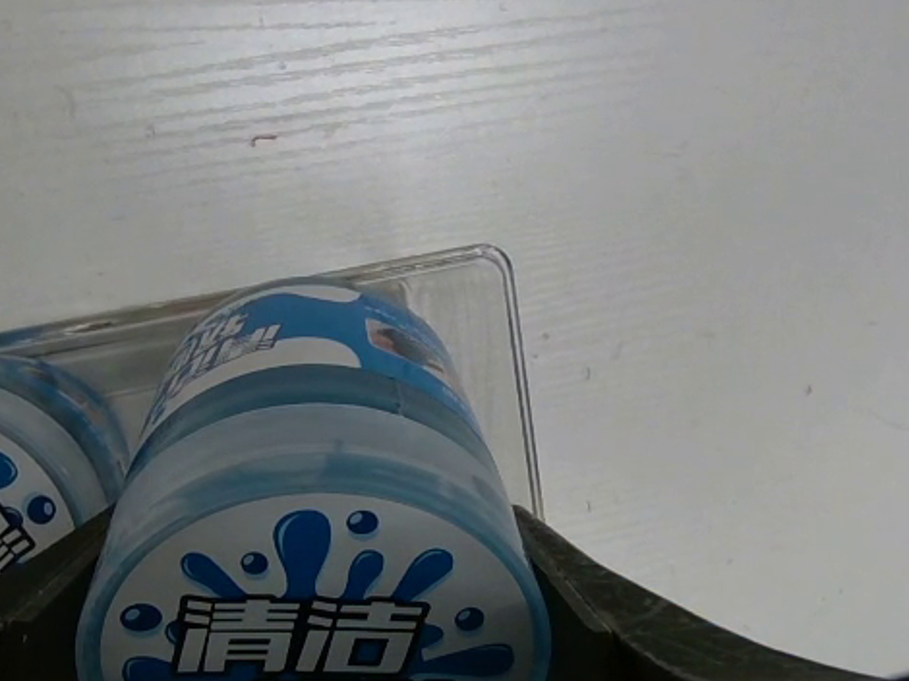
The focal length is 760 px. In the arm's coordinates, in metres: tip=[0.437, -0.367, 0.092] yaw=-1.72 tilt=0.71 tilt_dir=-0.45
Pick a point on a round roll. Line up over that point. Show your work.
Round roll: pixel (310, 658)
Going straight down, the gripper lands at: (327, 518)
Gap right in the picture ~ -0.013 m
Gap up in the picture ~ -0.001 m
Picture right, in the arm's axes = (cos(yaw), sin(yaw)) = (cos(-1.72), sin(-1.72)) = (-0.149, -0.989)
Picture up, in the arm's axes = (-sin(yaw), cos(yaw)) = (0.989, -0.149)
Move = gap right * picture right + gap up * picture up = -0.013 * (-0.149, -0.989) + (-0.001) * (0.989, -0.149) = (0.001, 0.013) m
New position = tip + move = (0.437, -0.367) + (0.001, 0.013) = (0.438, -0.354) m
Distance to move = sqrt(0.001**2 + 0.013**2) = 0.013 m
Lined up before the move (within 0.02 m)? 0.013 < 0.02, so yes
